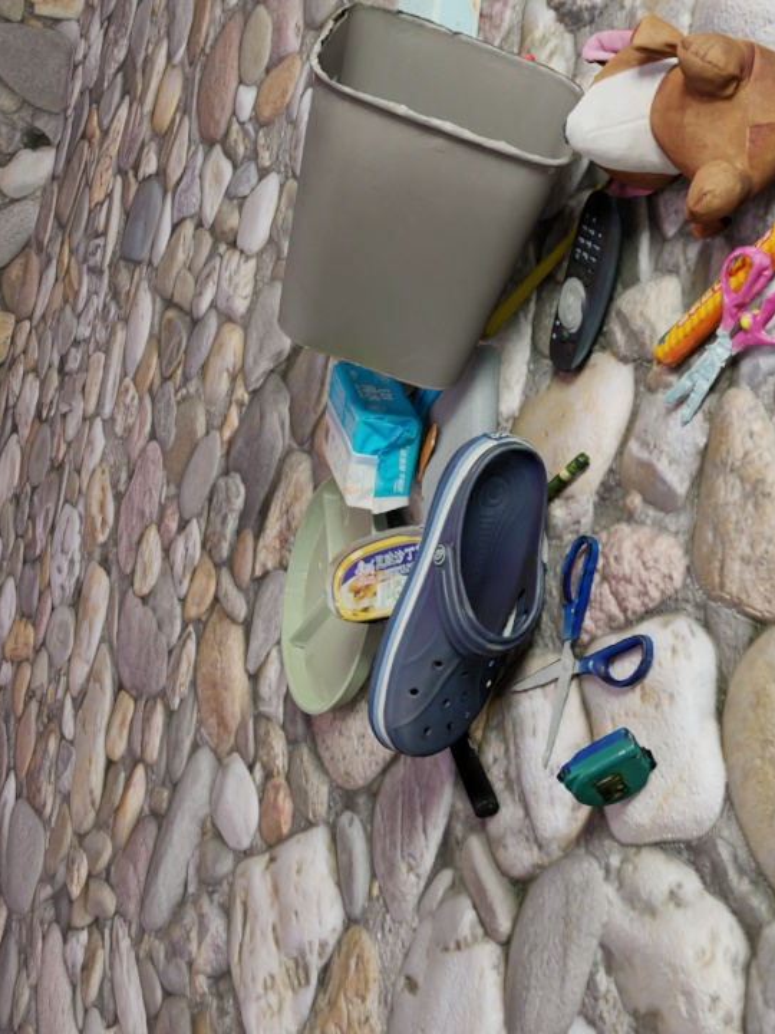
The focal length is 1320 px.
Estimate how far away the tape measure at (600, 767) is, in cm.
85.1
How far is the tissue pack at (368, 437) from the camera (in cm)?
114.8
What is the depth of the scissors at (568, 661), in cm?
93.5
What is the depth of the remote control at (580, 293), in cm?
97.6
